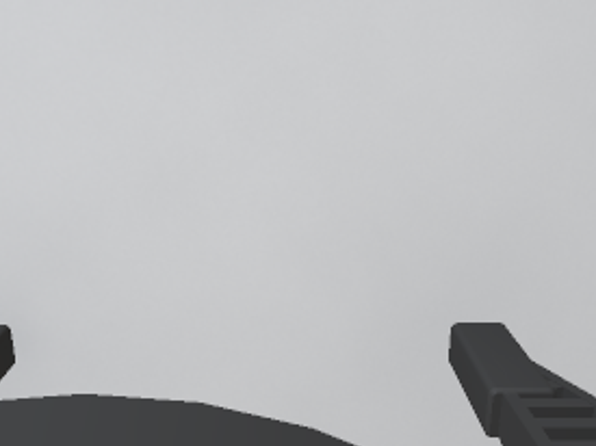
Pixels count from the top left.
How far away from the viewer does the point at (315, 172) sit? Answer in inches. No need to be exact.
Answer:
4 in.
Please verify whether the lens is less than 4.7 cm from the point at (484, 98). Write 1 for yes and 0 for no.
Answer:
0
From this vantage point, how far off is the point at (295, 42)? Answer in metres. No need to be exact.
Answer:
Estimated at 0.10 m.
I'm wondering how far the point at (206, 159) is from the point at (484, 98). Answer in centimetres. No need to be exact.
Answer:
I'd say 5 cm.
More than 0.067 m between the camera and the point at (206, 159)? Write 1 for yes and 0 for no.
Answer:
1
